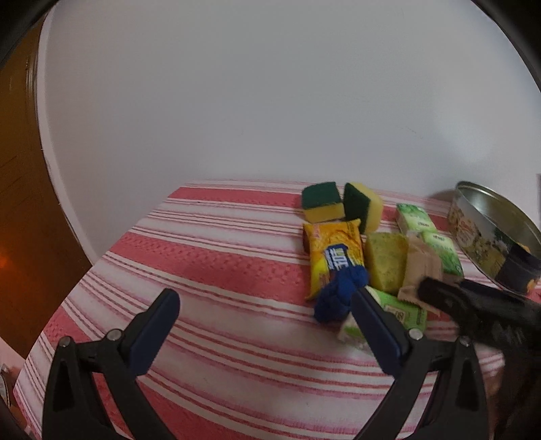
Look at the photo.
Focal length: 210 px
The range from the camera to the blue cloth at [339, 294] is 147 millimetres.
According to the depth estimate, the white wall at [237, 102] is 347 millimetres from the camera.
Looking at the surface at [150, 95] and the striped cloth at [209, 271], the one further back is the surface at [150, 95].
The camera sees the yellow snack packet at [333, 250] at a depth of 190 millimetres.
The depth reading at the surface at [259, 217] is 291 millimetres.
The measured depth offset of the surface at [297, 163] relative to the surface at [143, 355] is 328 millimetres.
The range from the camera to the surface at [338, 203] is 258 millimetres.
